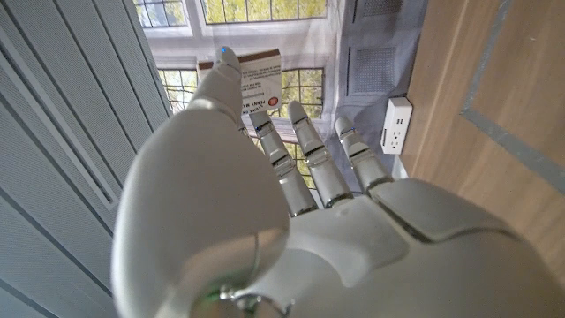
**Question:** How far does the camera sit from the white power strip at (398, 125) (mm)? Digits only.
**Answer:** 551

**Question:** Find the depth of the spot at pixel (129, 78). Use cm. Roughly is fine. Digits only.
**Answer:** 131

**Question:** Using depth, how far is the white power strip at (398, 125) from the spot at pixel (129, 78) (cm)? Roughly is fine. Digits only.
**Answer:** 160

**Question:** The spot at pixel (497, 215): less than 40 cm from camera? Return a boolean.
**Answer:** true

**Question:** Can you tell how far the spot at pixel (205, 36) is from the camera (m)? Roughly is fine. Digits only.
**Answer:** 0.59

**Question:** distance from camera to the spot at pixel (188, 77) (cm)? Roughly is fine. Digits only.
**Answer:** 68

